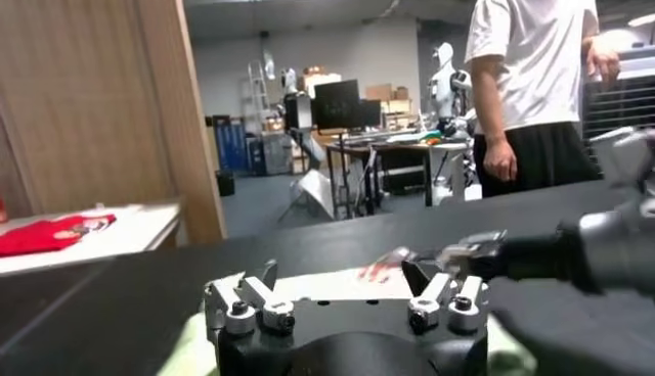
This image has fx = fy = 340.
<question>Pick the farther one: the surface at 348,151 or the surface at 259,180. Reply in plain English.</question>
<answer>Of the surface at 348,151 and the surface at 259,180, the more remote from the camera is the surface at 259,180.</answer>
<question>How much distance lies between the surface at 259,180 and the surface at 348,151, point to point? No need to be exact. Reply in plain English.</question>
<answer>The vector from the surface at 259,180 to the surface at 348,151 has a length of 3.8 meters.</answer>
<question>The surface at 389,269: less than 1 meter from camera?</question>
<answer>Yes</answer>
<question>Can you tell me which is farther away, the surface at 213,20 or the surface at 299,127? Reply in plain English.</question>
<answer>Looking at the surface at 213,20 and the surface at 299,127, the one further back is the surface at 213,20.</answer>
